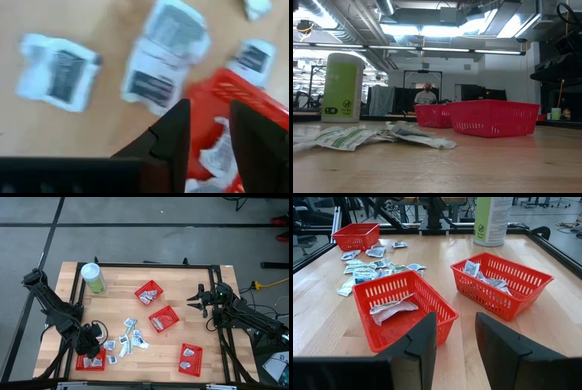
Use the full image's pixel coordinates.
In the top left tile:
* **end effector to the lone square packet near (57, 72) axial:** 6.7 cm.
* **the lone square packet near (57, 72) lateral position vs fingertips:** Left: 10.1 cm.
